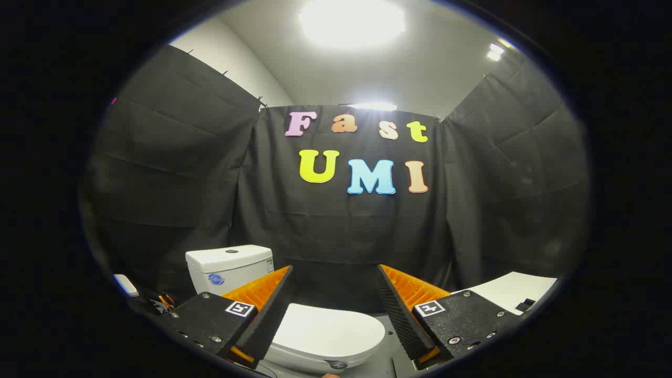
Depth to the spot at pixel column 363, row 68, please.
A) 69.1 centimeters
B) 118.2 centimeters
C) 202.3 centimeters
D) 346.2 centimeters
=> C
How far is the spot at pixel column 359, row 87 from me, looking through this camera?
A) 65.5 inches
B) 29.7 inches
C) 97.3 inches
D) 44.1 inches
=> C
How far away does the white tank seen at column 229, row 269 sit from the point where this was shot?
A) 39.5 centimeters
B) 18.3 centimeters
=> A
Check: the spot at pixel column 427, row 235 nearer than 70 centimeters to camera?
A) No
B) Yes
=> A
